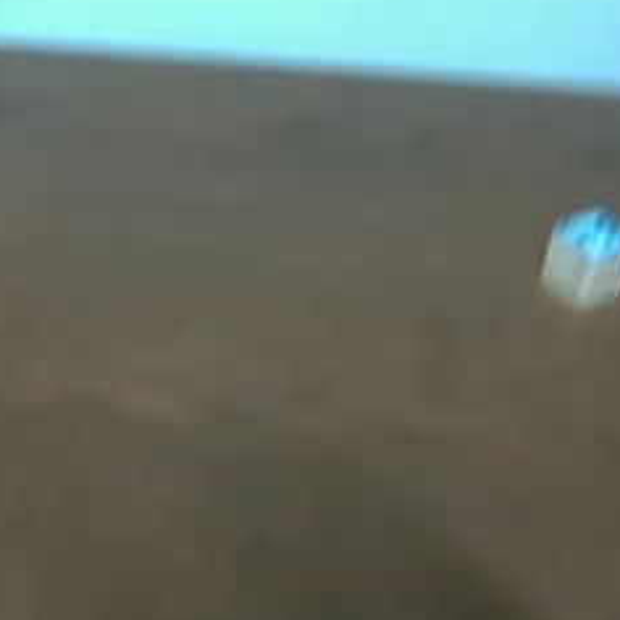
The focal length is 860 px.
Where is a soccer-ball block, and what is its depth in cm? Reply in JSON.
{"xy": [589, 248], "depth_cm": 40.9}
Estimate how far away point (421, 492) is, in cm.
32.6
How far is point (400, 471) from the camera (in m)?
0.334
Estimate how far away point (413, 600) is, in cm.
29.1
